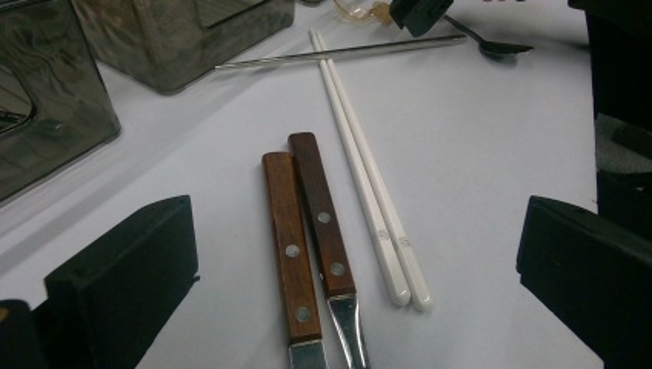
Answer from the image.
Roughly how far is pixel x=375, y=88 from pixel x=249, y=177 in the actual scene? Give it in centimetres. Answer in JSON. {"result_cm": 12.7}
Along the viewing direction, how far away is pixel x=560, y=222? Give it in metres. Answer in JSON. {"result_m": 0.073}
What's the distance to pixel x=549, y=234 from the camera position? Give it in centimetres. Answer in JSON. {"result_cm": 7.5}
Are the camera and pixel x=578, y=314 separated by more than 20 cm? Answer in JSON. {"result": false}
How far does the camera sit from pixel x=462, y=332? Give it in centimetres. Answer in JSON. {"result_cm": 14.0}
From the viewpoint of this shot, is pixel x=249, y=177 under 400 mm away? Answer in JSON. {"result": true}
